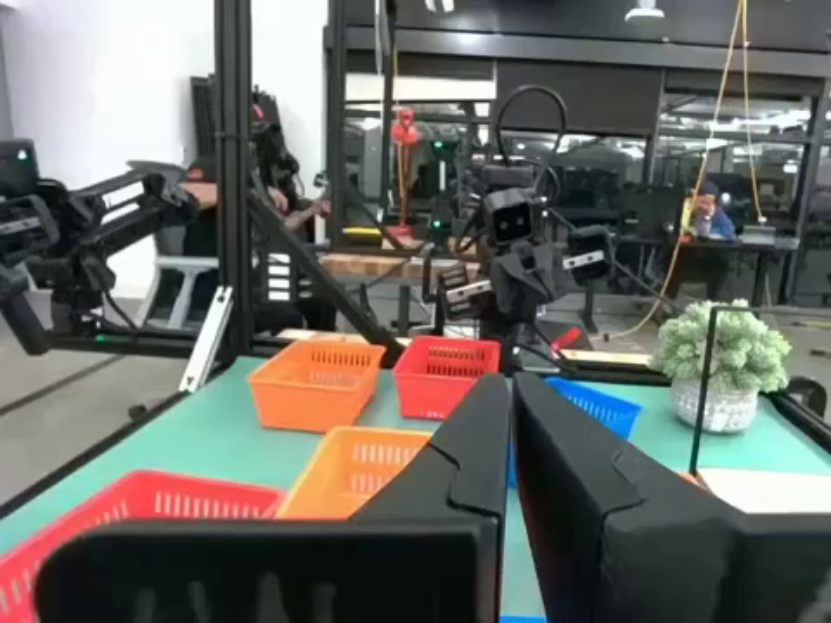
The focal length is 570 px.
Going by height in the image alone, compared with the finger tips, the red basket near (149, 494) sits lower.
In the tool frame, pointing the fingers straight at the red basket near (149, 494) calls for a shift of 23 cm to the left and 20 cm down.
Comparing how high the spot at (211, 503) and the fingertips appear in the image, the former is lower.
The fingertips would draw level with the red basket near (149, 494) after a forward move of 21 cm.
